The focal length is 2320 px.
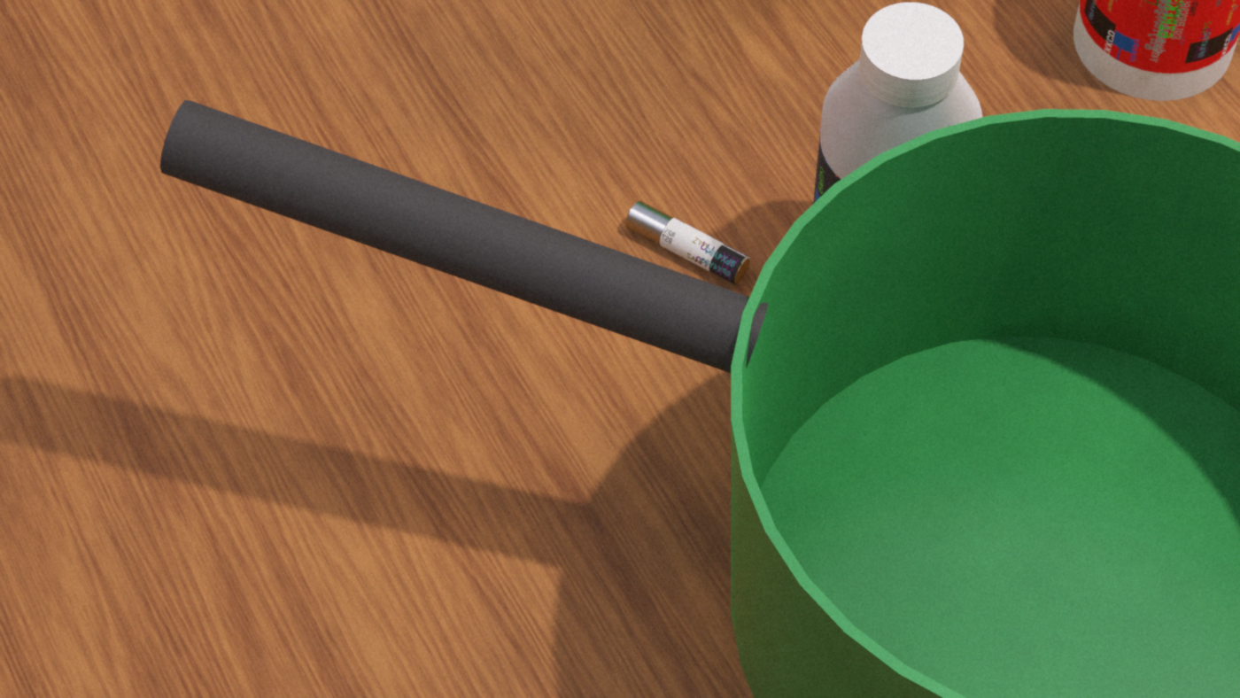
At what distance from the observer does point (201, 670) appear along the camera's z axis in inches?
27.82

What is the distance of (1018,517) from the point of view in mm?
727

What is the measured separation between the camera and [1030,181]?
0.697m

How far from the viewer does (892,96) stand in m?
0.689

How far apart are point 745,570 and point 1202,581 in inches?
6.29

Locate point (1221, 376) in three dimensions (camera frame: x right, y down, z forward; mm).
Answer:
(193, 9, 742)

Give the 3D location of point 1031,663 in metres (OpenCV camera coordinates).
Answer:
(0.124, 0.095, 0.700)

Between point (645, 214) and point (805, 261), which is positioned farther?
point (645, 214)

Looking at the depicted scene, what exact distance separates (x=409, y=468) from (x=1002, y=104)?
0.251m

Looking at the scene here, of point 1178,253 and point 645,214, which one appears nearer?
point 1178,253

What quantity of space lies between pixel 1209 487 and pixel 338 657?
278 millimetres

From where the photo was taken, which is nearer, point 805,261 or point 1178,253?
point 805,261

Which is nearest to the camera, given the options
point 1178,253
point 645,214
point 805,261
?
point 805,261

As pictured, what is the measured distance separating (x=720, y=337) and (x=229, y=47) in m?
0.288

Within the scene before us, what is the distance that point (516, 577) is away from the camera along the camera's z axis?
0.722 m

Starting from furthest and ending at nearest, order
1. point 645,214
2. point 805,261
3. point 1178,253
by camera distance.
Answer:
1. point 645,214
2. point 1178,253
3. point 805,261

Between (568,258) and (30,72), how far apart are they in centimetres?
29.2

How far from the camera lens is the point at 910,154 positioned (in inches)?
26.34

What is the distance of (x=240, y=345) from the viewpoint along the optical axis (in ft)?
2.531

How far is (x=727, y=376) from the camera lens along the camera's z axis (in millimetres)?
762

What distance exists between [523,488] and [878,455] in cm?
11.4

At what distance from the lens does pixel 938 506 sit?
73.0 cm

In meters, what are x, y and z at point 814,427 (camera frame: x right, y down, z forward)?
(0.063, 0.025, 0.746)
